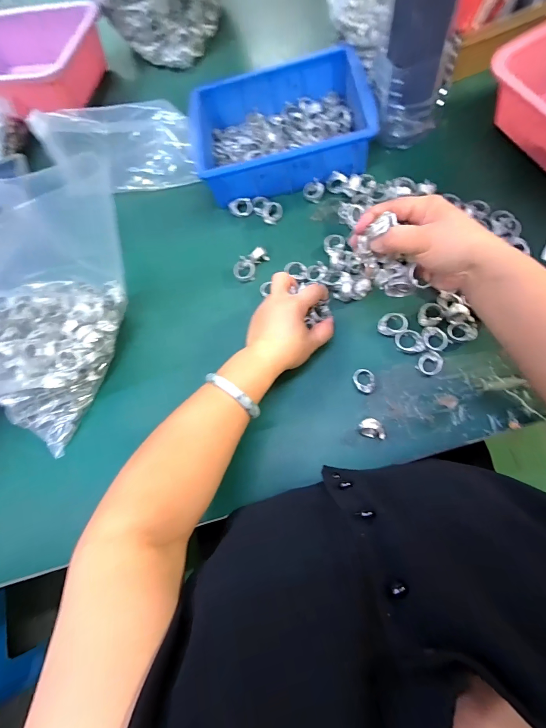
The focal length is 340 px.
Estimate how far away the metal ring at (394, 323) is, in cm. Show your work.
Edges: (377, 325), (408, 325)
Actual span ≈ 3.8 cm
Apparent span = 408 - 377 = 31 px
Distance = focal length × actual span / apparent span = 340 × 3.8 / 31 = 41.7 cm
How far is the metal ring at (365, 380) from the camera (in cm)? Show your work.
Edges: (364, 368), (364, 394)
Actual span ≈ 3.0 cm
Apparent span = 394 - 368 = 26 px
Distance = focal length × actual span / apparent span = 340 × 3.0 / 26 = 39.2 cm
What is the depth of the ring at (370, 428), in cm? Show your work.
Edges: (357, 429), (384, 429)
Actual span ≈ 2.9 cm
Apparent span = 384 - 357 = 27 px
Distance = focal length × actual span / apparent span = 340 × 2.9 / 27 = 36.5 cm
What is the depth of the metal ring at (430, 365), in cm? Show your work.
Edges: (417, 364), (443, 364)
Actual span ≈ 3.1 cm
Apparent span = 443 - 417 = 26 px
Distance = focal length × actual span / apparent span = 340 × 3.1 / 26 = 40.5 cm
